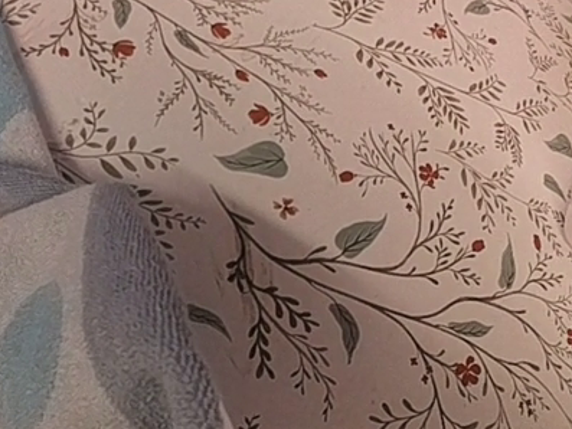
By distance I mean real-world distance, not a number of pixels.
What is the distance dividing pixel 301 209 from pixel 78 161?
105 millimetres

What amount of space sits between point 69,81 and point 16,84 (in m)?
0.027

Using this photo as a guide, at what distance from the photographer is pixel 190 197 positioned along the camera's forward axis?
0.215 meters

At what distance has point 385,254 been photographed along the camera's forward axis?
0.775ft

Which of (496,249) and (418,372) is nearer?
(418,372)

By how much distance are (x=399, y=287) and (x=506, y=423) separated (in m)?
0.098

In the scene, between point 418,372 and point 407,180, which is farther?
point 407,180

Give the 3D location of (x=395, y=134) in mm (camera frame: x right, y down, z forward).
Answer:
(60, -44, 263)

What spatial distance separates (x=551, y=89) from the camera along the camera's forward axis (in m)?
0.330

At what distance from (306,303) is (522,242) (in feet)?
0.472

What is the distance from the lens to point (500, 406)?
9.07 inches

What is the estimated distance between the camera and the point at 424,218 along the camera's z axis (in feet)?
0.823

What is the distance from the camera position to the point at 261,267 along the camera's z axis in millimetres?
215

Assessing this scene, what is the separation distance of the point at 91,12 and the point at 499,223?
25.3cm

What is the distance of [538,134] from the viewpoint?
306mm

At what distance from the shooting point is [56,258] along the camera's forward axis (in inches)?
6.03

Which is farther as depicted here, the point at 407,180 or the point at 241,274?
the point at 407,180

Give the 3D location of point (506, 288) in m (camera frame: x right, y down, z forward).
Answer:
(0.124, 0.039, 0.255)

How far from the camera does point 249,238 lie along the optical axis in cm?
21.7

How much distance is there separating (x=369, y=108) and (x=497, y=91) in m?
0.109

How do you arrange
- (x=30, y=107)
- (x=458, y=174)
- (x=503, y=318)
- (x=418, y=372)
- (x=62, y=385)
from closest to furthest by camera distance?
(x=62, y=385), (x=30, y=107), (x=418, y=372), (x=503, y=318), (x=458, y=174)

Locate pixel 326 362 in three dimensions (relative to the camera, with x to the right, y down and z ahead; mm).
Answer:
(19, 65, 210)

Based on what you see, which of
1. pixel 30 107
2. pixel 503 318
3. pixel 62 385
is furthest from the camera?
pixel 503 318
